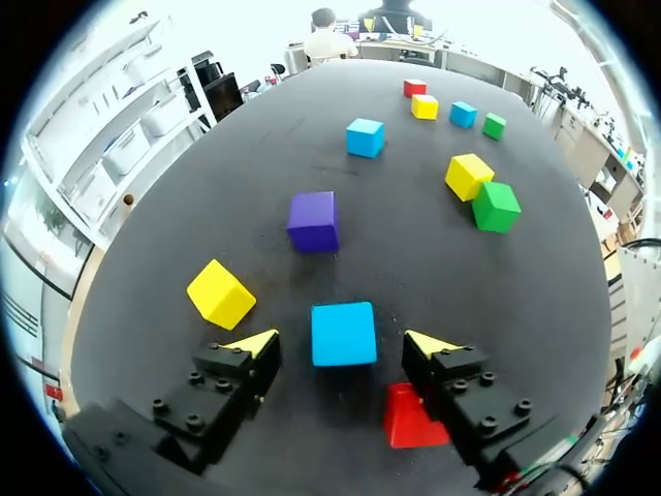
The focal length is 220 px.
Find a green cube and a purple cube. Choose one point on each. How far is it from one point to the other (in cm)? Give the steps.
Green cube: at (496, 205), depth ≈ 13.0 cm
Purple cube: at (312, 221), depth ≈ 13.4 cm
Difference across the image ≈ 13.5 cm
Depth difference = 13.4 - 13.0 = 0.4 cm
Total distance = √(difference across the image² + depth difference²) = √(13.5² + 0.4²) = 13.5 cm
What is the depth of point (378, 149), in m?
0.209
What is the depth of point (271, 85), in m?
1.517
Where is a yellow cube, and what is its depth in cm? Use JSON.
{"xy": [222, 295], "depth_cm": 11.3}
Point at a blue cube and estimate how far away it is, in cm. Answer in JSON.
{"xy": [343, 333], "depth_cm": 10.5}
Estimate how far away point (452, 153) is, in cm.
20.9
